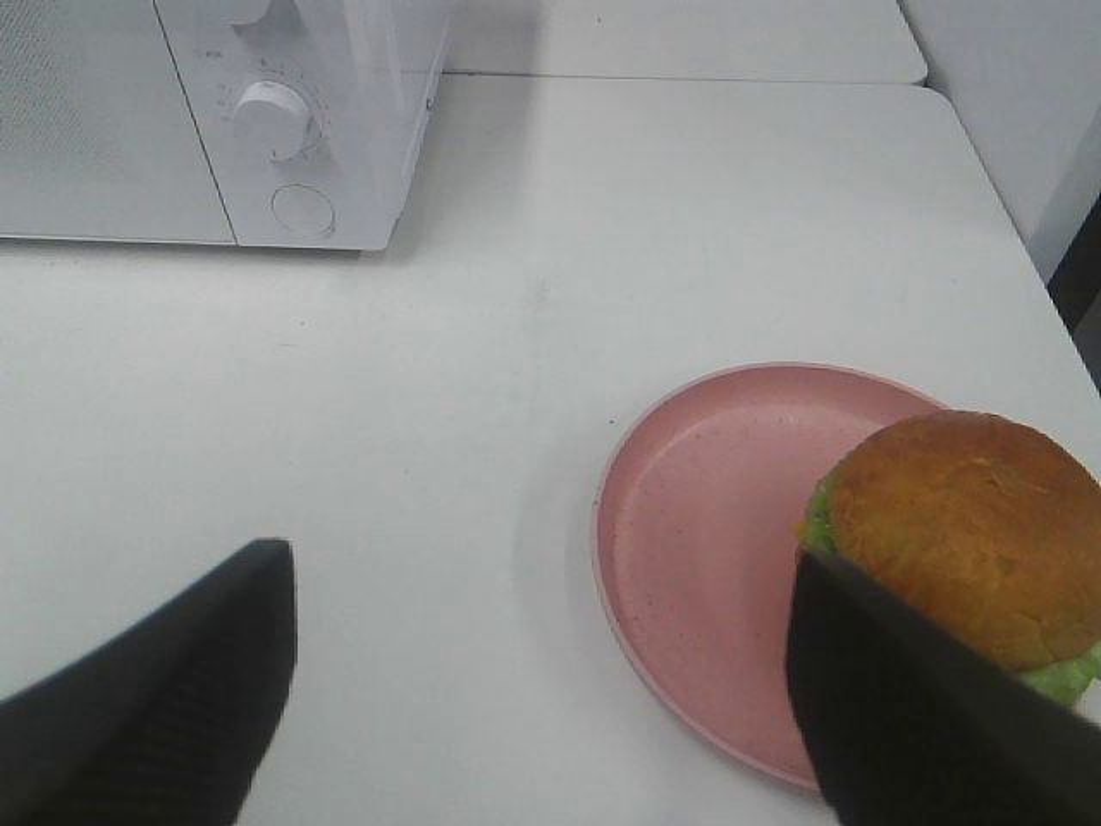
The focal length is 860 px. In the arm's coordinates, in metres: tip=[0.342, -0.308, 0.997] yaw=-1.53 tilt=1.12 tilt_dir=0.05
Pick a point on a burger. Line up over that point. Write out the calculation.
Burger: at (972, 518)
Spot straight below the gripper: below the image
Gap right in the image ≈ 0.141 m
Gap up in the image ≈ 0.101 m
Image right, in the arm's axes = (cos(yaw), sin(yaw)) = (cos(-1.53), sin(-1.53)) = (0.041, -0.999)
Image up, in the arm's axes = (-sin(yaw), cos(yaw)) = (0.999, 0.041)
Move = gap right × image right + gap up × image up = 0.141 × (0.041, -0.999) + 0.101 × (0.999, 0.041) = (0.107, -0.137) m
New position = tip + move = (0.342, -0.308) + (0.107, -0.137) = (0.449, -0.445) m
Distance to move = √(0.107² + (-0.137)²) = 0.174 m
Lined up already (within 0.02 m)? 0.174 ≥ 0.02, so no
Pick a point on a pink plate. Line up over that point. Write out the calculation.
Pink plate: at (704, 501)
Spot straight below the gripper: below the image
Gap right in the image ≈ 0.079 m
Gap up in the image ≈ 0.181 m
Image right, in the arm's axes = (cos(yaw), sin(yaw)) = (cos(-1.53), sin(-1.53)) = (0.041, -0.999)
Image up, in the arm's axes = (-sin(yaw), cos(yaw)) = (0.999, 0.041)
Move = gap right × image right + gap up × image up = 0.079 × (0.041, -0.999) + 0.181 × (0.999, 0.041) = (0.184, -0.072) m
New position = tip + move = (0.342, -0.308) + (0.184, -0.072) = (0.526, -0.380) m
Distance to move = √(0.184² + (-0.072)²) = 0.198 m
Lined up already (within 0.02 m)? 0.198 ≥ 0.02, so no
